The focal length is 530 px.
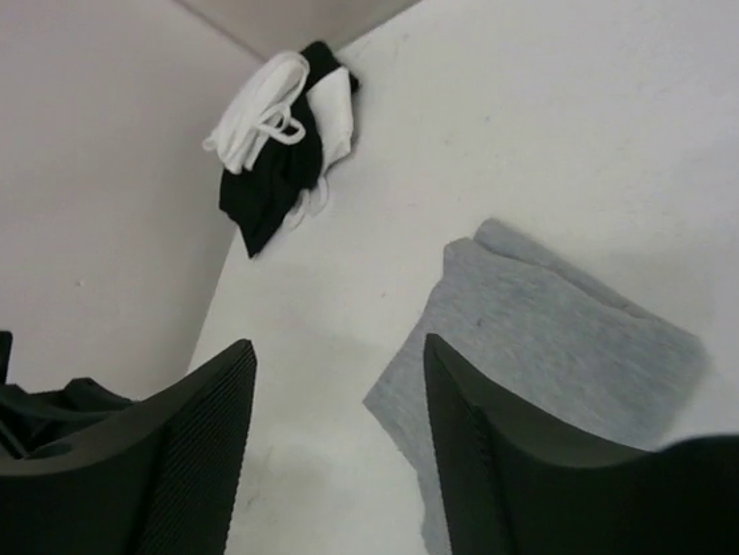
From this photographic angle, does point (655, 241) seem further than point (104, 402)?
No

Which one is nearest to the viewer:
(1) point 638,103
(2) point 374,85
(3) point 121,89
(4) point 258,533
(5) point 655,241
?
(5) point 655,241

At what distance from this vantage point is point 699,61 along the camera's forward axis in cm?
31.7

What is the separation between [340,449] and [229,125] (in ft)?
1.450

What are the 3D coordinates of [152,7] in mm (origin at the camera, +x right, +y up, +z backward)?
(-334, 414, -788)

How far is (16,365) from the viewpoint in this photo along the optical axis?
669 mm

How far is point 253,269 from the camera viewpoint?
69.7cm

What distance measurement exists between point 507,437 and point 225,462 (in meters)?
0.067

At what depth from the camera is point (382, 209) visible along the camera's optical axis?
0.518m

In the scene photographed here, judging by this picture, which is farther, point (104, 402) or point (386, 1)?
point (386, 1)

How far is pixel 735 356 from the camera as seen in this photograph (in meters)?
0.249

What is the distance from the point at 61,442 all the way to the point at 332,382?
40.7 cm

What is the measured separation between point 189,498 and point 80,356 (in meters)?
0.734

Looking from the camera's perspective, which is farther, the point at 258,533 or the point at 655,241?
the point at 258,533

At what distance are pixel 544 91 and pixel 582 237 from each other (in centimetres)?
13.9

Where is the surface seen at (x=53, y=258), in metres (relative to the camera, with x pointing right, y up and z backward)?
(-0.432, 0.025, -0.699)

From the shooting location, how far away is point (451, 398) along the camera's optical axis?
0.112 metres

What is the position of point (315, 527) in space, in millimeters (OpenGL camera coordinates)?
(-45, -206, -427)

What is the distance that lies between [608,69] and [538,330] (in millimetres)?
198

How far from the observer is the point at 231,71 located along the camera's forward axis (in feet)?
2.863

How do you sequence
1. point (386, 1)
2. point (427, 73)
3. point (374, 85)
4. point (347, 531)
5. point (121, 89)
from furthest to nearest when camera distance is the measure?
point (121, 89) > point (386, 1) > point (374, 85) > point (427, 73) > point (347, 531)

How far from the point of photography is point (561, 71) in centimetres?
40.0

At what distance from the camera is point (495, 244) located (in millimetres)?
377
